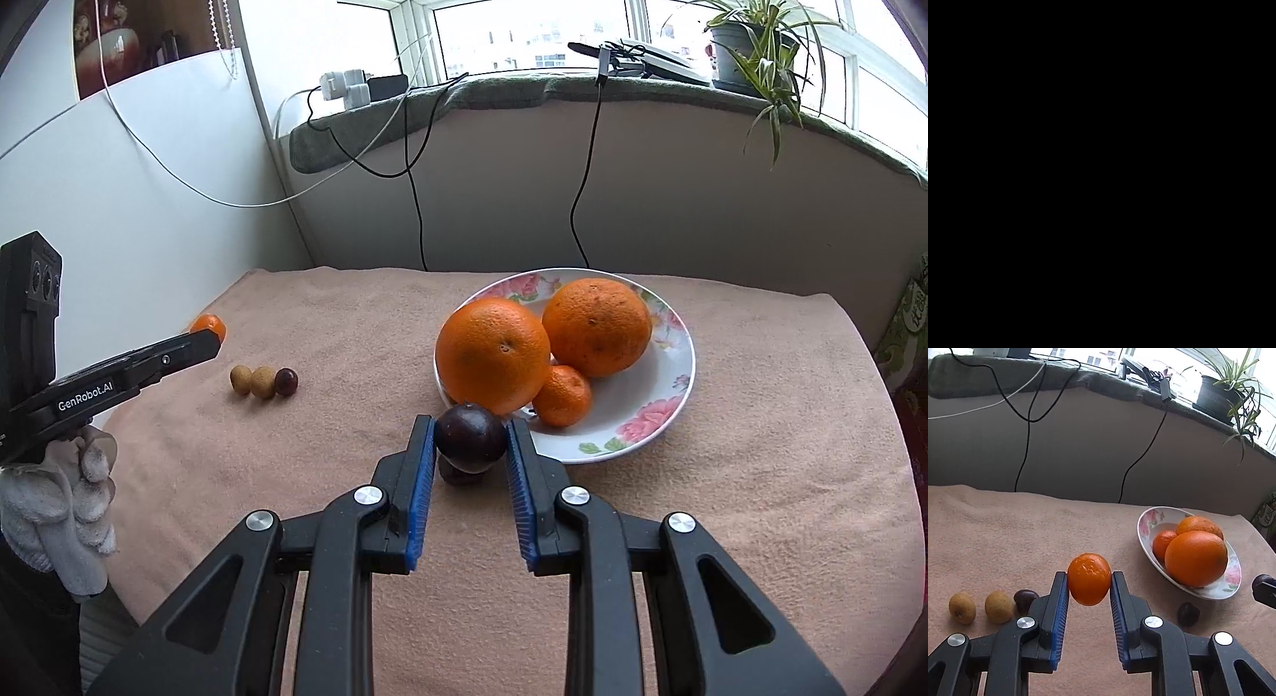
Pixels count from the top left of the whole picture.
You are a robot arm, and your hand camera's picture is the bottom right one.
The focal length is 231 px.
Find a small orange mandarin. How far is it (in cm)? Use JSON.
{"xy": [1089, 578], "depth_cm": 11.0}
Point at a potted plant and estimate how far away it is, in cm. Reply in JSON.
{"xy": [1218, 393], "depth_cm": 50.4}
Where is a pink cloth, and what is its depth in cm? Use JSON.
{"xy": [944, 540], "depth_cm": 23.0}
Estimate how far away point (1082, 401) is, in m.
0.398
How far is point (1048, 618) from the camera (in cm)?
7.9
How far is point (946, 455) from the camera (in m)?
0.396
